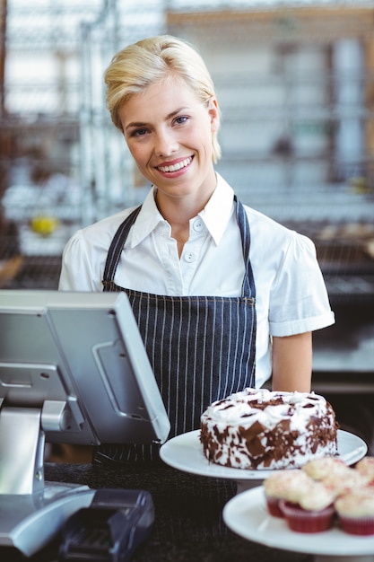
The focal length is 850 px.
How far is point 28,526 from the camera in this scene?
1205 mm

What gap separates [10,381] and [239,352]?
0.57m

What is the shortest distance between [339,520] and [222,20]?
9.97ft

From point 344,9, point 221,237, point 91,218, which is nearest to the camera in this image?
point 221,237

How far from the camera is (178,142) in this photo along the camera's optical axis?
5.47 feet

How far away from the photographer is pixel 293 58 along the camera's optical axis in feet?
17.7

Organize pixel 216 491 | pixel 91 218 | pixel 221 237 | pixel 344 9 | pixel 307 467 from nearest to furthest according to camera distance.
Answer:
1. pixel 307 467
2. pixel 216 491
3. pixel 221 237
4. pixel 91 218
5. pixel 344 9

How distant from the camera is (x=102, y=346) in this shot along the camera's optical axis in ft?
3.91

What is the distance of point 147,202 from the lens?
73.0 inches

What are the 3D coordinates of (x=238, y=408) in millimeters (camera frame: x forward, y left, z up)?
(1402, -84, -210)

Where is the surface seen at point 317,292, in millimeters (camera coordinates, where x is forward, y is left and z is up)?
(1765, -271, -23)

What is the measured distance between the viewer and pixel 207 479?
1.53 meters

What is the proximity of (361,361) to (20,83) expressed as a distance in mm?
1765

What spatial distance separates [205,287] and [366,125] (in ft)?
11.3

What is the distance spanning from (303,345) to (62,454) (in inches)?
63.9

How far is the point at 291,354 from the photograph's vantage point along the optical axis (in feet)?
5.84

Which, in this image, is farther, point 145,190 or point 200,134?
point 145,190

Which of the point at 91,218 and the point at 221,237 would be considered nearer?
the point at 221,237

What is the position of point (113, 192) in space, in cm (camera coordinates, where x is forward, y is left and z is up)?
(337, 29, 35)

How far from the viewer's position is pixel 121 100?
5.52ft

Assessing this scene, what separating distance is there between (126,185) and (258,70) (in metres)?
2.39

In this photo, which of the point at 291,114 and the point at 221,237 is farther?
the point at 291,114

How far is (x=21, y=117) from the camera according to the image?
3.52 metres
